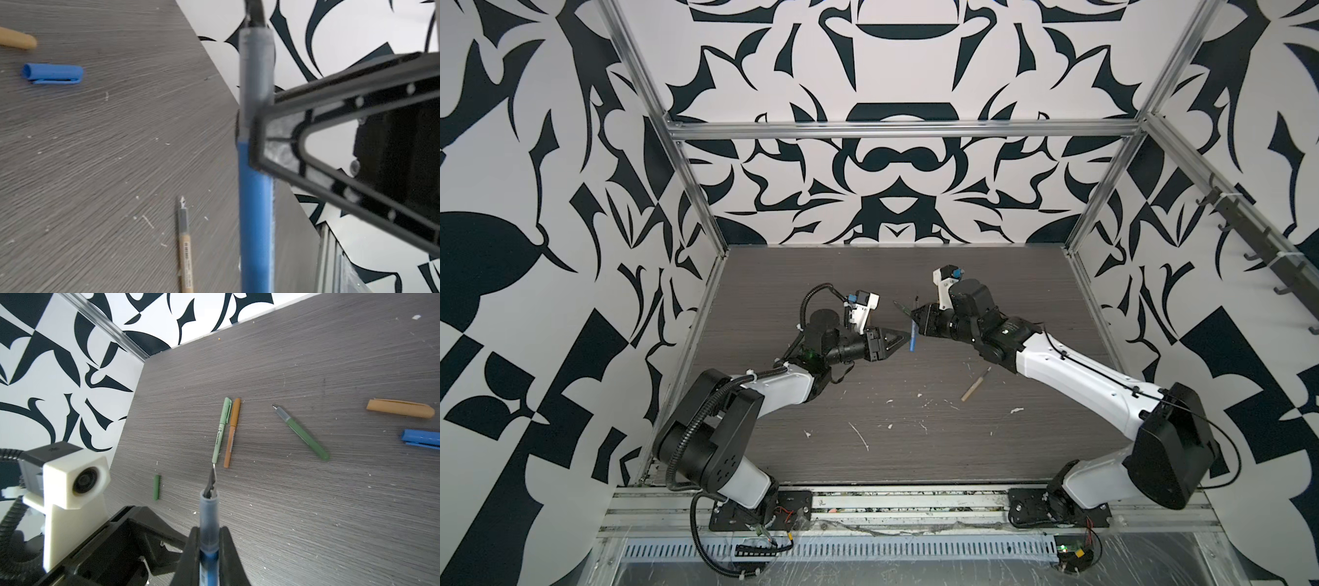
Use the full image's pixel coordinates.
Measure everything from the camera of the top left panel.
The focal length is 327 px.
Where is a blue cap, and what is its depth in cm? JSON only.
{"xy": [52, 73], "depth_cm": 29.8}
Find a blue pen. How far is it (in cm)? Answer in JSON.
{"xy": [256, 264], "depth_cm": 10.7}
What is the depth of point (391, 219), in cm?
10.1
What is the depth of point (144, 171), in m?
0.352
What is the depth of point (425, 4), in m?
0.582
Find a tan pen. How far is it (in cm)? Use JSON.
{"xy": [185, 264], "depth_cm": 32.4}
